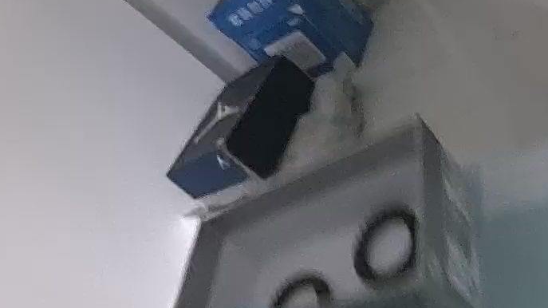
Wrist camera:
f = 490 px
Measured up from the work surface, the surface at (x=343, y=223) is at 0.016m.
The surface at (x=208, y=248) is 0.055m above the work surface.
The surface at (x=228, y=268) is 0.034m above the work surface.
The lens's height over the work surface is 0.209m.
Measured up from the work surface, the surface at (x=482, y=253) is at 0.000m.
